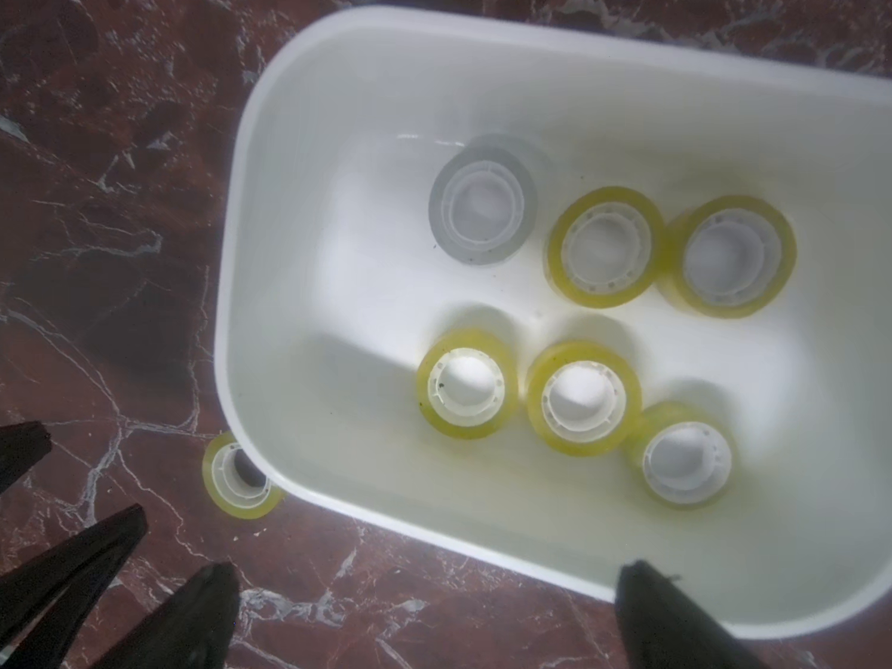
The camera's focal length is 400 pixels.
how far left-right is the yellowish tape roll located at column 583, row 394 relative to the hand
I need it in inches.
3.0 right
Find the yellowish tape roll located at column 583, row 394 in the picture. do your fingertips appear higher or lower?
lower
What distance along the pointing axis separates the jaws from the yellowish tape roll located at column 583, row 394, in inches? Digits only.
4.2
